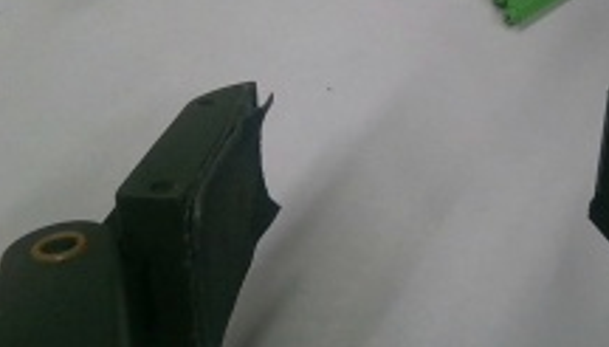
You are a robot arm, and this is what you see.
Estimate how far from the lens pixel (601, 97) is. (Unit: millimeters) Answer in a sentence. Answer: The distance from the camera to pixel (601, 97) is 152 mm.
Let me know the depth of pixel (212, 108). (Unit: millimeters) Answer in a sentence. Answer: Pixel (212, 108) has a depth from the camera of 94 mm.
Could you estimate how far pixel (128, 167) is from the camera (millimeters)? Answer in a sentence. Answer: Pixel (128, 167) sits 134 mm from the camera.
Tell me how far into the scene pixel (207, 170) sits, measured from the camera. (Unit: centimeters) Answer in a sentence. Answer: In camera coordinates, pixel (207, 170) has a depth of 8 cm.
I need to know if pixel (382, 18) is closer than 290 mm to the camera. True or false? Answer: True
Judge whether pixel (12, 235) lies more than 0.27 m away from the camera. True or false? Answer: False
